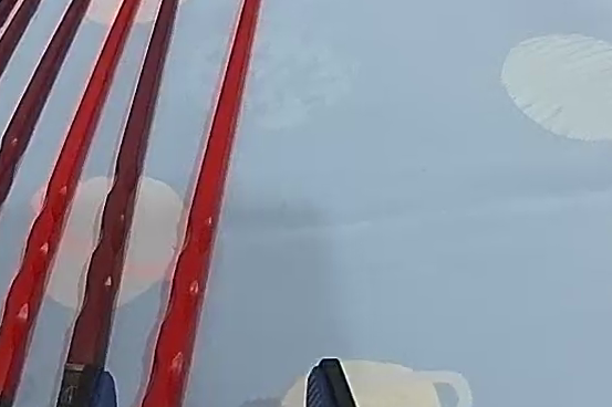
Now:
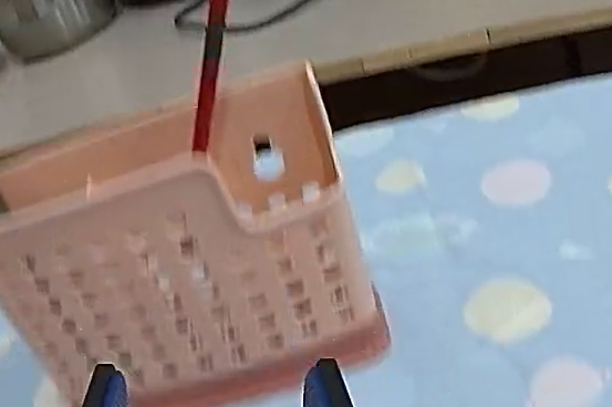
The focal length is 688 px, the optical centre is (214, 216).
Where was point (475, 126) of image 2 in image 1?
out of view
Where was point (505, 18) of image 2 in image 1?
out of view
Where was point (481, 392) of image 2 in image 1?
out of view
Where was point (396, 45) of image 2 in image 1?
out of view
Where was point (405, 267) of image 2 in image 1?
out of view
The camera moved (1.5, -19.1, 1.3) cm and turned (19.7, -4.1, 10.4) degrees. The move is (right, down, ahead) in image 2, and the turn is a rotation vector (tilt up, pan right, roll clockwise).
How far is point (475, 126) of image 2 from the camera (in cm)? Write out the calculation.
Match in image 1: out of view, so can't triangulate
Depth by eye ≈ 48.6 cm
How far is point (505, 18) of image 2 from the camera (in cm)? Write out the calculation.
Match in image 1: out of view, so can't triangulate
Depth by eye ≈ 55.0 cm
